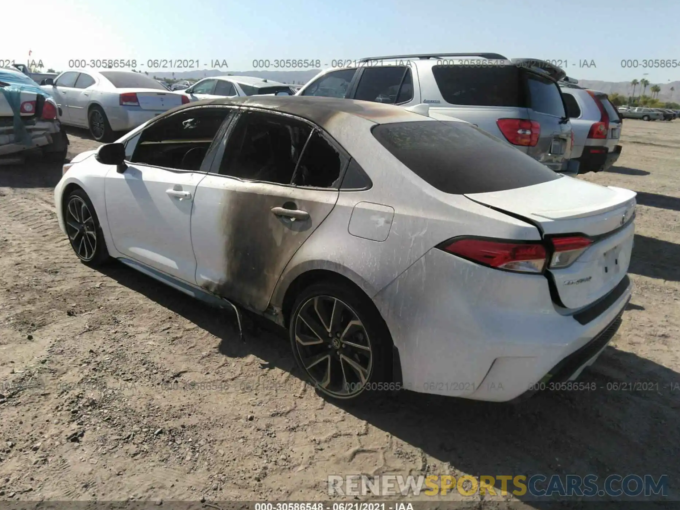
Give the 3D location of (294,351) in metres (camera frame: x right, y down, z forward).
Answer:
(-0.27, 0.58, 3.09)

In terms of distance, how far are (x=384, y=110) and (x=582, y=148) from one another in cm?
732

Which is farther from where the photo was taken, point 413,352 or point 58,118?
point 58,118

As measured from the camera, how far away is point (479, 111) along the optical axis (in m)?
5.55

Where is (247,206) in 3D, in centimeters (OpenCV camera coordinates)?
(-57, -30, 316)

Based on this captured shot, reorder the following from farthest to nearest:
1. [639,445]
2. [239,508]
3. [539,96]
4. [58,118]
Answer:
[58,118] > [539,96] > [639,445] > [239,508]

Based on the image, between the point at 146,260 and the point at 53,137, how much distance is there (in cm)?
611

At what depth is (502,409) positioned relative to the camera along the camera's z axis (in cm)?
299

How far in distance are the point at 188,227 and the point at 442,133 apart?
1805 millimetres

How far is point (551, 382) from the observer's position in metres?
2.43

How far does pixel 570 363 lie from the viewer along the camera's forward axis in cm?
244

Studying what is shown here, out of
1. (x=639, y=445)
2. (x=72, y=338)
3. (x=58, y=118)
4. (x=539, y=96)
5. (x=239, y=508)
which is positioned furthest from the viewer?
(x=58, y=118)

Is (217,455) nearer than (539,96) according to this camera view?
Yes

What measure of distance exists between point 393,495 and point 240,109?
255 centimetres

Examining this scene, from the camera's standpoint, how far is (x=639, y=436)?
109 inches

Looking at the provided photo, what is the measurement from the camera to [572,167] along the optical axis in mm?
6337

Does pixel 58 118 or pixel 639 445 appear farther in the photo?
pixel 58 118

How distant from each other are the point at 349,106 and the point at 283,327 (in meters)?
1.46

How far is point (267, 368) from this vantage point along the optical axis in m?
3.32

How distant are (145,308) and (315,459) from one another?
2148 mm

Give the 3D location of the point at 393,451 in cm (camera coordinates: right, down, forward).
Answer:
(27, 100, 262)

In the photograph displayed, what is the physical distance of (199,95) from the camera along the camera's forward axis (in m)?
12.9

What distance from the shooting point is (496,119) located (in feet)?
17.9
